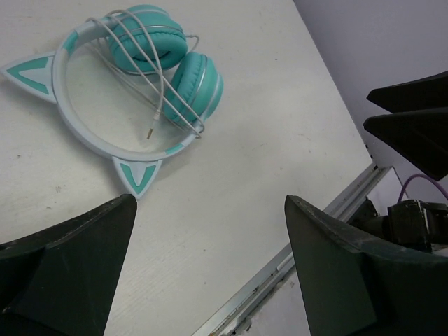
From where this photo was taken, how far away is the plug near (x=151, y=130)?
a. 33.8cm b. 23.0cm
a
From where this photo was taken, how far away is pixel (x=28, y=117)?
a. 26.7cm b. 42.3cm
a
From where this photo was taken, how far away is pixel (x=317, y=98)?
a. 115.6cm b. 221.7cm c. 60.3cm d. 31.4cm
c
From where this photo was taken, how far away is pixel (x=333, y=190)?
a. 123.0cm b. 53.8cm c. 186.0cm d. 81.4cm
b
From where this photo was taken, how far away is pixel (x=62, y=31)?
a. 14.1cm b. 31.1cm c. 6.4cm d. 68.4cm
b
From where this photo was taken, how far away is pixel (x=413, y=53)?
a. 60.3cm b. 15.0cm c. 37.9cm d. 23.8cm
a
